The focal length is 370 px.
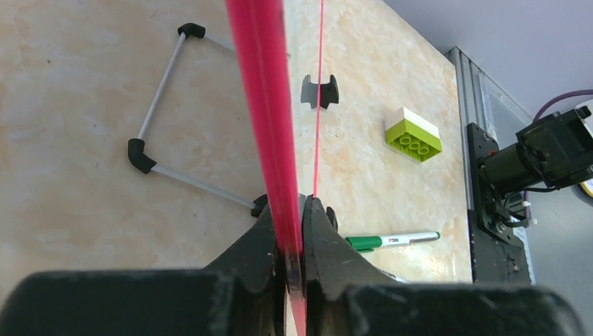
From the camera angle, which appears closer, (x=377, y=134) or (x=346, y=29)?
(x=377, y=134)

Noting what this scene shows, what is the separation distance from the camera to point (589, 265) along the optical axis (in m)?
0.64

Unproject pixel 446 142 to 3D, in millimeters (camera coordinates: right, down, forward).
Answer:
(221, -38, 536)

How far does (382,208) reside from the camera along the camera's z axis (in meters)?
0.39

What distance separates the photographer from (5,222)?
0.646ft

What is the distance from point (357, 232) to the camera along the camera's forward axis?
350mm

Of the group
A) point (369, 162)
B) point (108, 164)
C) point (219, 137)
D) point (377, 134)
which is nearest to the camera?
point (108, 164)

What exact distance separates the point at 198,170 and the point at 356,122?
0.695 feet

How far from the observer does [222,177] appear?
0.29 metres

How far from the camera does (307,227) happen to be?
107 millimetres

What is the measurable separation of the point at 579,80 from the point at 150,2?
830 mm

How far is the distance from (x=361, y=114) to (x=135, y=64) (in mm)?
255

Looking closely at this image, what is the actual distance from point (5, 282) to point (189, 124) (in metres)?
0.15

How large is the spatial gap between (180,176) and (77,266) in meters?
0.09

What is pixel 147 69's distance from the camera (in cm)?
29.0

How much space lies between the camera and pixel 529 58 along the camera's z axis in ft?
2.38

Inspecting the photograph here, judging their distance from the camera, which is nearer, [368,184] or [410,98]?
[368,184]

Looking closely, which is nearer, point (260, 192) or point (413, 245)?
point (260, 192)

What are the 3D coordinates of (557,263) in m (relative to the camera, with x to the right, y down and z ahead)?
(0.411, 0.150, 0.575)

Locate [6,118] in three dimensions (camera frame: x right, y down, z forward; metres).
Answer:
(-0.175, -0.030, 0.217)

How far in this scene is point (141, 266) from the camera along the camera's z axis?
228mm

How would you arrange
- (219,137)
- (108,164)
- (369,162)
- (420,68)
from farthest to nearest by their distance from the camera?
(420,68)
(369,162)
(219,137)
(108,164)

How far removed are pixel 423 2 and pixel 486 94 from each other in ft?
0.71
